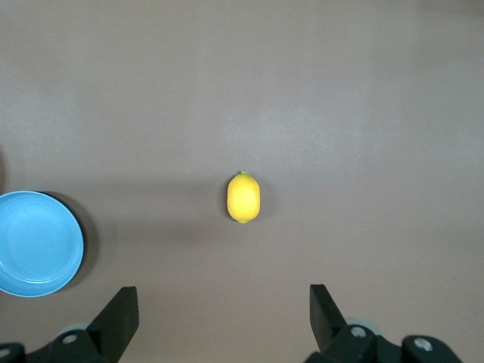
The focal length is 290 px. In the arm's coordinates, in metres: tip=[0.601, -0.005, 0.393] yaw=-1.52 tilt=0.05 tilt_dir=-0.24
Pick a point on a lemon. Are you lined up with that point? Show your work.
Lemon: at (243, 190)
Where the gripper would land: (233, 203)
Error right in the picture ≈ 0.017 m
Error up in the picture ≈ 0.021 m
Picture right, in the arm's axes = (cos(yaw), sin(yaw)) = (cos(-1.52), sin(-1.52)) = (0.051, -0.999)
Picture up, in the arm's axes = (-sin(yaw), cos(yaw)) = (0.999, 0.051)
Move = error right * picture right + error up * picture up = 0.017 * (0.051, -0.999) + 0.021 * (0.999, 0.051) = (0.022, -0.016) m
Target = tip + move = (0.601, -0.005) + (0.022, -0.016) = (0.623, -0.021) m
Length of the move = sqrt(0.022^2 + (-0.016)^2) = 0.027 m
Lined up (within 0.02 m)? 0.027 >= 0.02, so no
